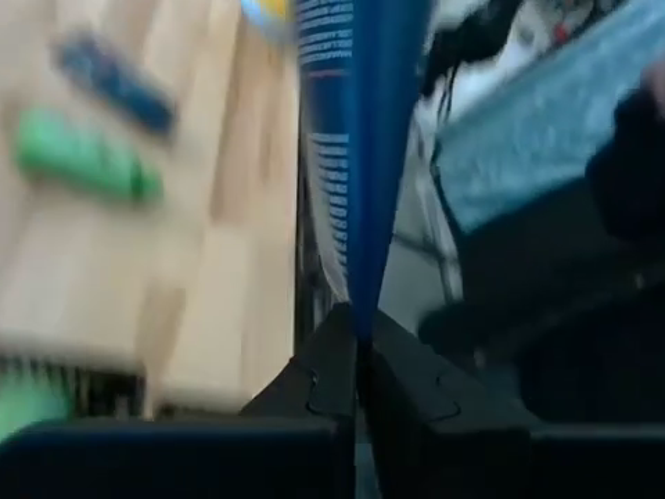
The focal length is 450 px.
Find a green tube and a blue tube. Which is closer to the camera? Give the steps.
Green tube: pixel (65, 151), depth ≈ 31.6 cm
Blue tube: pixel (360, 35), depth ≈ 8.3 cm
Compare the depths: 8.3 < 31.6
Closer to the camera: blue tube
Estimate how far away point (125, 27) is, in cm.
44.6
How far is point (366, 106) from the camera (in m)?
0.09
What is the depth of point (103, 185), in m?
0.33
